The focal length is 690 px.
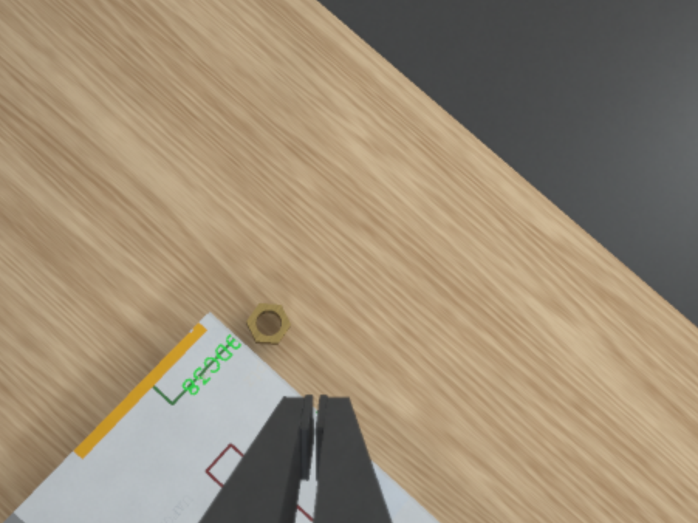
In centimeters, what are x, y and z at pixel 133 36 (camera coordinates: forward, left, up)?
(25.3, 7.9, 8.2)

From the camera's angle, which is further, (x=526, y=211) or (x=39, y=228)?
(x=526, y=211)

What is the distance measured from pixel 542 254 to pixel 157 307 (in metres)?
0.139

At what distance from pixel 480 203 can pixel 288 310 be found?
3.22 inches

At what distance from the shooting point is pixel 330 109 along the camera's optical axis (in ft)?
0.844

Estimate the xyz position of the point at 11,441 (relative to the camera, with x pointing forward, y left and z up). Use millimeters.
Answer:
(216, 106, -57)

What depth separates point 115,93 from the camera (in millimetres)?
247

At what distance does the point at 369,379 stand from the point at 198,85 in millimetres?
123

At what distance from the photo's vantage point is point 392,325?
241 millimetres

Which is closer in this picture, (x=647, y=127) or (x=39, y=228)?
(x=39, y=228)

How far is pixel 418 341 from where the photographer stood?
241 millimetres

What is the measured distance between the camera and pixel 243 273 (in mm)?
239

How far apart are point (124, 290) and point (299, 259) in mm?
60

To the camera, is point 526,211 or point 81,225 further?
point 526,211

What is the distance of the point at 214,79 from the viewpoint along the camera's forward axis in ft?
0.832

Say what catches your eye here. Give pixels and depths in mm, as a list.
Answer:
- nut [270,310]: 230 mm

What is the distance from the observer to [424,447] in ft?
0.765

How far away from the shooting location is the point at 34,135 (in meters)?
0.240
